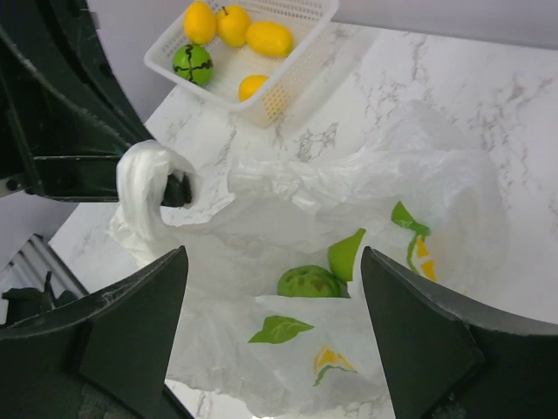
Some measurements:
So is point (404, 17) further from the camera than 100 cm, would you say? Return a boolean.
false
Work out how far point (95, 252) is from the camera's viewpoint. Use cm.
65.5
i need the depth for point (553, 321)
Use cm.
35.4
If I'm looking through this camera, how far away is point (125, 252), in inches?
24.7
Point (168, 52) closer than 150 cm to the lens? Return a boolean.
true
